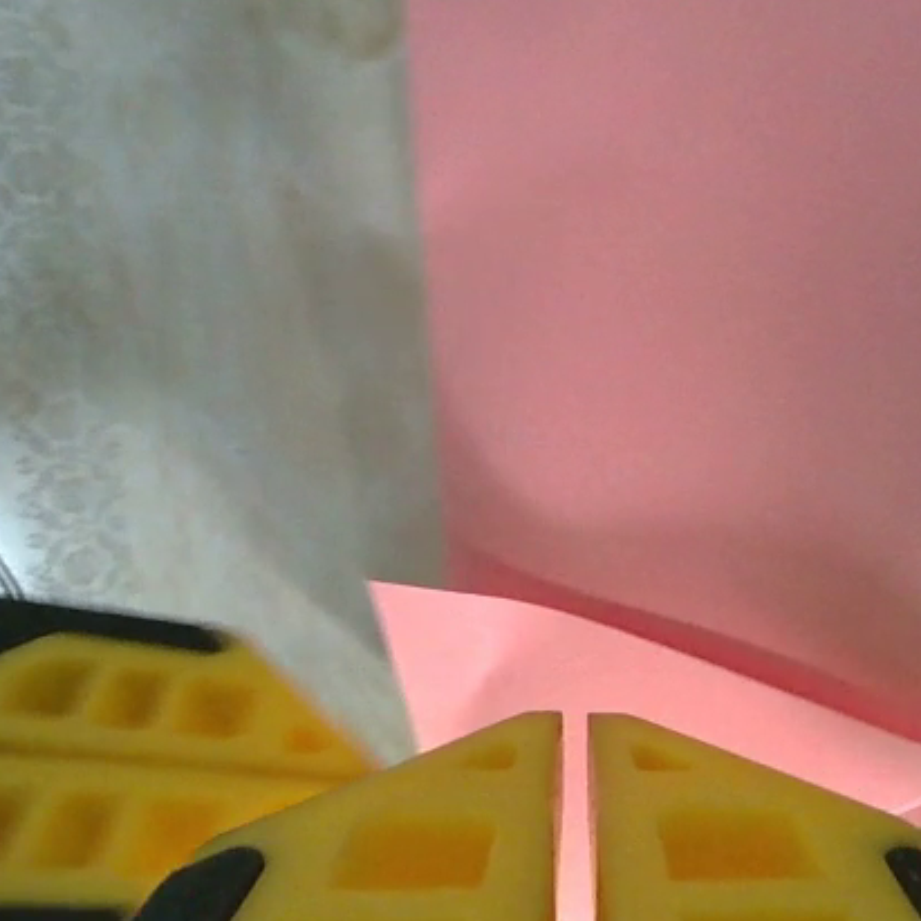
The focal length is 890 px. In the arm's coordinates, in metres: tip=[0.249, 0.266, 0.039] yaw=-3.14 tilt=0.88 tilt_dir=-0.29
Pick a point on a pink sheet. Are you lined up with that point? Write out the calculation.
Pink sheet: at (754, 128)
Spot straight below the gripper: (753, 665)
Offset right in the image ≈ -0.003 m
Offset up in the image ≈ 0.065 m
Image right, in the arm's axes = (cos(yaw), sin(yaw)) = (cos(-3.14), sin(-3.14)) = (-1.000, -0.002)
Image up, in the arm's axes = (-sin(yaw), cos(yaw)) = (0.002, -1.000)
Move = offset right × image right + offset up × image up = -0.003 × (-1.000, -0.002) + 0.065 × (0.002, -1.000) = (0.003, -0.065) m
Goal = tip + move = (0.249, 0.266) + (0.003, -0.065) = (0.252, 0.201) m
Length of the move = √(0.003² + (-0.065)²) = 0.065 m
Lined up (within 0.02 m)? 0.065 ≥ 0.02, so no
